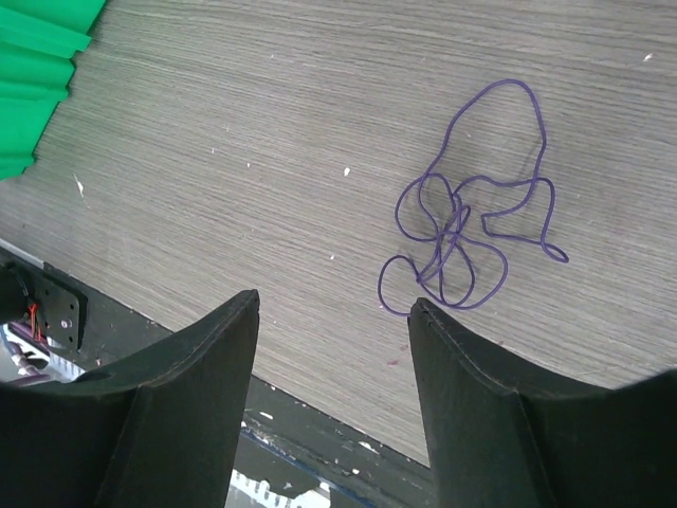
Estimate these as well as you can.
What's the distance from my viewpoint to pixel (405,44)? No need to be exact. It's roughly 0.25m from the lens.
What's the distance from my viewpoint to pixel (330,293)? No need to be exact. It's roughly 0.31m from the lens.
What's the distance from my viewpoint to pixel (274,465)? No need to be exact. It's roughly 0.36m from the lens.
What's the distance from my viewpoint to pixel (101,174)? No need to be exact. It's roughly 0.38m from the lens.
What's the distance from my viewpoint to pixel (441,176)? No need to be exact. It's roughly 0.25m from the lens.
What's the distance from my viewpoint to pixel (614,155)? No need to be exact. It's roughly 0.22m from the lens.
